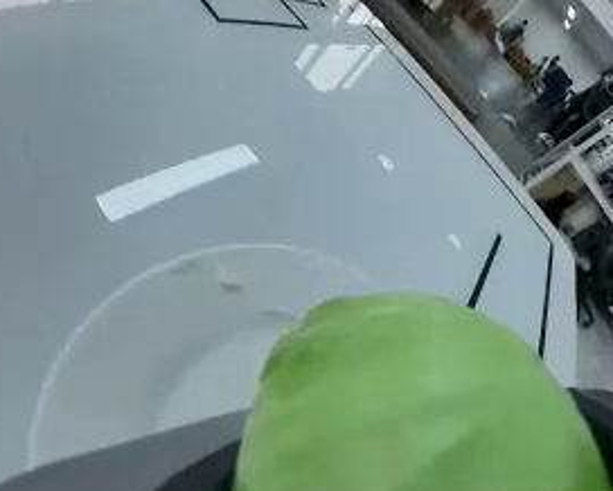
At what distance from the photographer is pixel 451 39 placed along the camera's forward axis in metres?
3.30

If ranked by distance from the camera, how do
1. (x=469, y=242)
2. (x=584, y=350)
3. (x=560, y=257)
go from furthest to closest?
1. (x=584, y=350)
2. (x=560, y=257)
3. (x=469, y=242)

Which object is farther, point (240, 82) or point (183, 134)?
point (240, 82)

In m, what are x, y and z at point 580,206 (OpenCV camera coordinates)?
(2.190, -0.329, 2.156)

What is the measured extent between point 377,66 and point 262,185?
0.741 feet

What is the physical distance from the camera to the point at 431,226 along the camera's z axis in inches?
8.83

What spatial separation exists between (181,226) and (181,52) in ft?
0.36

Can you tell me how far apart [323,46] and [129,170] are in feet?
0.69

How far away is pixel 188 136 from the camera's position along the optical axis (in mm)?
164

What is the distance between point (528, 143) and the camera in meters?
3.04

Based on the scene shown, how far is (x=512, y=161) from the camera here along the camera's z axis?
8.265ft

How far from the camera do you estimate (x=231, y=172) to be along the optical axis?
166 mm

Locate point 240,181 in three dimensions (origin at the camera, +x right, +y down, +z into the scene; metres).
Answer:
(-0.032, -0.029, 0.166)

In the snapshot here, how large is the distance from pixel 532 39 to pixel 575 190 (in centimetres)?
491.1

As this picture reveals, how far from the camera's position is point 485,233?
0.26 m

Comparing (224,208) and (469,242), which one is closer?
(224,208)

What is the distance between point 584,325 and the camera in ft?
6.54

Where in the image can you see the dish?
(98, 334)

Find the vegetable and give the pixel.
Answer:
[402, 447]
